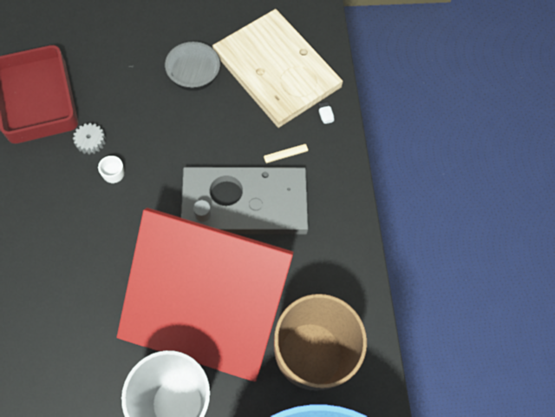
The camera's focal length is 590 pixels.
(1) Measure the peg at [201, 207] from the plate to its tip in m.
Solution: 0.023
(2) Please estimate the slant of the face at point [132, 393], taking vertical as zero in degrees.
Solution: 7
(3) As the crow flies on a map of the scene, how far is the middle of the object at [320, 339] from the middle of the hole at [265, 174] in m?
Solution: 0.240
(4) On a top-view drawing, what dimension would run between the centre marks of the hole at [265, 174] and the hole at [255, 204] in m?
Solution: 0.044
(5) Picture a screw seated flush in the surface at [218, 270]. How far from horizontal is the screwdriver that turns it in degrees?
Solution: 52
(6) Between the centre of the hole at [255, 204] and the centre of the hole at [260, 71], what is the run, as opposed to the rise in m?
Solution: 0.209
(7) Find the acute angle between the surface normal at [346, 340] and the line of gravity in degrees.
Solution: 83
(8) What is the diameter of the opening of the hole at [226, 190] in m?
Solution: 0.044
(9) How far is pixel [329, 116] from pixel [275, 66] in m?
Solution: 0.110
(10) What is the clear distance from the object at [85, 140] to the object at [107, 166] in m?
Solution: 0.025
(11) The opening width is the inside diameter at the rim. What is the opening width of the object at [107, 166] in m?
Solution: 0.027
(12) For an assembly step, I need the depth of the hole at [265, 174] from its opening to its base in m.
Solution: 0.010
